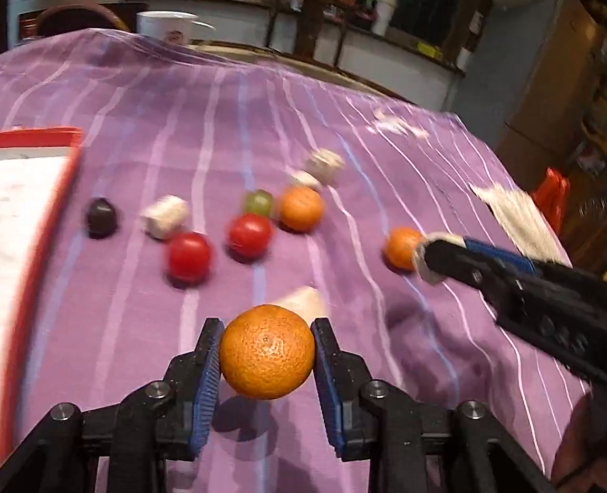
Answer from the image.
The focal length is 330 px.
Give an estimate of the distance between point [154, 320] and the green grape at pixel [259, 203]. 11.7 cm
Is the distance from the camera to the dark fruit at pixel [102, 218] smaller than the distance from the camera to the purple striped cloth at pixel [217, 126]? yes
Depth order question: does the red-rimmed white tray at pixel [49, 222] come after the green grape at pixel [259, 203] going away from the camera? no
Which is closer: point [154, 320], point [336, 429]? point [336, 429]
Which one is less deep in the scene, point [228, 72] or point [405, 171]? point [405, 171]
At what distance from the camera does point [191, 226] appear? 22.9 cm
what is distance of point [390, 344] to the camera 20.2 cm
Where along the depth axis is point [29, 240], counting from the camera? 16.9 cm
